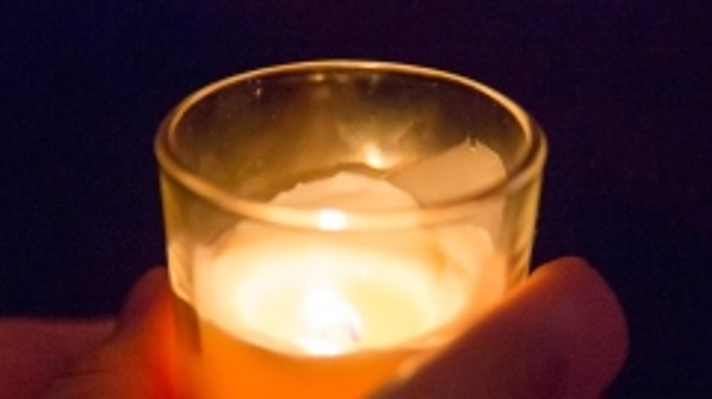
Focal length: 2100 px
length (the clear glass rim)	5.4 centimetres.
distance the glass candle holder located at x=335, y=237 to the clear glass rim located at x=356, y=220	0.5 centimetres.
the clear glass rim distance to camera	27.8 centimetres.
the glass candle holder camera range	28.3 centimetres.
